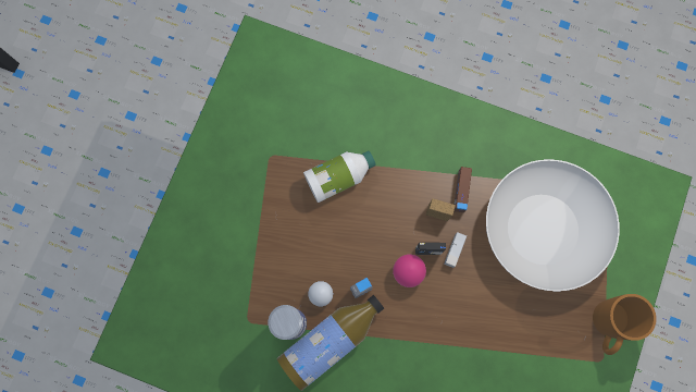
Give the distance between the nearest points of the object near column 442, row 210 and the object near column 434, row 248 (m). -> 0.05
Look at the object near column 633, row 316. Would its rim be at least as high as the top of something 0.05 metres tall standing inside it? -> Yes.
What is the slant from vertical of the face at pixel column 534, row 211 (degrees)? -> 90
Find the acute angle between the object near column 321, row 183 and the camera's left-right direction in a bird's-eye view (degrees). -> 26
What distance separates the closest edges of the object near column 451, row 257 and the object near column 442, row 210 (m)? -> 0.03
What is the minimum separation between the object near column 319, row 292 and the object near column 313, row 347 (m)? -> 0.02
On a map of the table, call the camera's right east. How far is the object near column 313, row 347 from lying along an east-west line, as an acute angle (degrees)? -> 39
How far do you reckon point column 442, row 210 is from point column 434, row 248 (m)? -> 0.07
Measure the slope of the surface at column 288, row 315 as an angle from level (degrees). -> 1
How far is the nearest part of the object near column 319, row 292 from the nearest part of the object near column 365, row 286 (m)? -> 0.03
